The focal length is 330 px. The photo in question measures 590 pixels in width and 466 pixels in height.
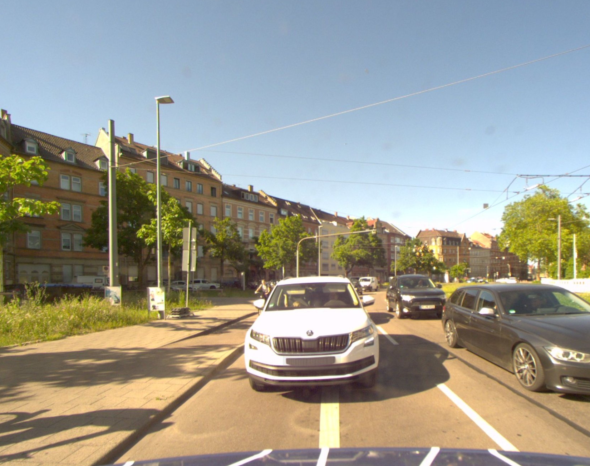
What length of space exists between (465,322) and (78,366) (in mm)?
7472

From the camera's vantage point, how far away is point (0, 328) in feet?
27.6

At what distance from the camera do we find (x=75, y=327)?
31.7ft

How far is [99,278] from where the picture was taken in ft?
133

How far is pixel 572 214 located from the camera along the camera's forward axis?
49355 mm

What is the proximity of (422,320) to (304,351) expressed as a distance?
9343mm

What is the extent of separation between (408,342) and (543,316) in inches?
131

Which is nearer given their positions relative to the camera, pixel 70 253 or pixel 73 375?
pixel 73 375

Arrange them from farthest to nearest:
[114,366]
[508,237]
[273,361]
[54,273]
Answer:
[508,237], [54,273], [114,366], [273,361]

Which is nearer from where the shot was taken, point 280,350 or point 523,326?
point 280,350

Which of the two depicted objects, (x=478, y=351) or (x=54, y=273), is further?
(x=54, y=273)

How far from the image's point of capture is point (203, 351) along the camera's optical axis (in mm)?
7665

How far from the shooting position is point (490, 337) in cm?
469

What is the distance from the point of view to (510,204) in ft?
193

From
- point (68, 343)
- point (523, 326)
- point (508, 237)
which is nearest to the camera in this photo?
point (523, 326)

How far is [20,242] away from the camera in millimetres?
39504

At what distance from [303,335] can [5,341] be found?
25.9 feet

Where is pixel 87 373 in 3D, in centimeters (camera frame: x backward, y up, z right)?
(-585, -251, -364)

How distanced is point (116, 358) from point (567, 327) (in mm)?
8270

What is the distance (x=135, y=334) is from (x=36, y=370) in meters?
3.85

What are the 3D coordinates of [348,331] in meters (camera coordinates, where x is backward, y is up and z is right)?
(-4.15, -1.31, 0.74)

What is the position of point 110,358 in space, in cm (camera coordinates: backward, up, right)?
(-700, -268, -387)

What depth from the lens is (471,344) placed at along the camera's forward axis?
209 inches
